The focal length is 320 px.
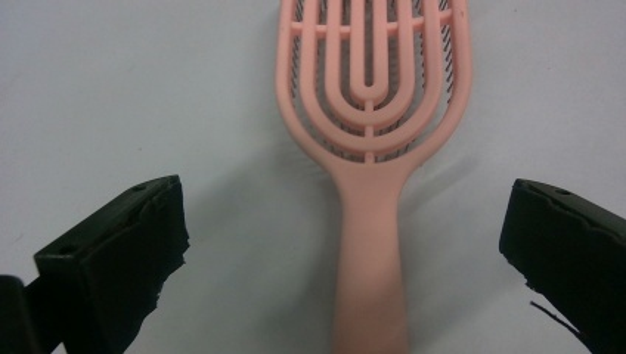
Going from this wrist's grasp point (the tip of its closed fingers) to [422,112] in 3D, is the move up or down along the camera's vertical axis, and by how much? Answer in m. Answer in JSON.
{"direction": "up", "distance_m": 0.030}

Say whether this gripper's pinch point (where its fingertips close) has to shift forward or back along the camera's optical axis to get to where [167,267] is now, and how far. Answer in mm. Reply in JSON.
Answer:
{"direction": "back", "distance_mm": 33}

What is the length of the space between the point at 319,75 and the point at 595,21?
130 mm

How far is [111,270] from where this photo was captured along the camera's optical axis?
61mm

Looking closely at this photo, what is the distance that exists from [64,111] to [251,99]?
0.382 feet

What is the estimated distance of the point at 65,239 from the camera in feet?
0.198

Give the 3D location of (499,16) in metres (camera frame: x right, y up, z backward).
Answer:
(0.091, 0.077, -0.153)

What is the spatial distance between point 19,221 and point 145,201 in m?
0.154

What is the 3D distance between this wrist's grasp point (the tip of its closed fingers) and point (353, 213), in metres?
0.009

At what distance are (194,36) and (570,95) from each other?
7.56 inches

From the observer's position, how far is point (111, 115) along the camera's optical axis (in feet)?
0.589

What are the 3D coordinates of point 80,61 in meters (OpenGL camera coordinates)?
(-0.142, 0.071, -0.195)

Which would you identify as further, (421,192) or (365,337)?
(421,192)

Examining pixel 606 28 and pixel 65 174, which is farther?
pixel 65 174

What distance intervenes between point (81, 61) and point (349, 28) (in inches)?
6.70

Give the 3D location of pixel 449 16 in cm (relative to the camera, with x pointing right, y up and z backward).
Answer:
(5.3, 6.1, -12.2)

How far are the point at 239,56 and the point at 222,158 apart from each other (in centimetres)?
5.8

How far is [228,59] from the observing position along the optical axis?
6.90 inches

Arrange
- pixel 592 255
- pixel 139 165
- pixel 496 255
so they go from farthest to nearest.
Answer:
pixel 139 165 → pixel 496 255 → pixel 592 255

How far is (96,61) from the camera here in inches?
7.57

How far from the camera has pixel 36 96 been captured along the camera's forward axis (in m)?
0.193

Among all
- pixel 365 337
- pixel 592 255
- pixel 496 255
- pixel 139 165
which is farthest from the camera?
pixel 139 165

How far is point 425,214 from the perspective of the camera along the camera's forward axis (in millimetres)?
136

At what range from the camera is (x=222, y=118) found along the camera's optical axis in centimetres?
16.6

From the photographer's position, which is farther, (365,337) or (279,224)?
(279,224)

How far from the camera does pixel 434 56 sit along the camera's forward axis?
12.0 centimetres

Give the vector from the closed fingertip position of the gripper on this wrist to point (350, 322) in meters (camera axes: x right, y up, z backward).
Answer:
(0.002, -0.042, 0.007)
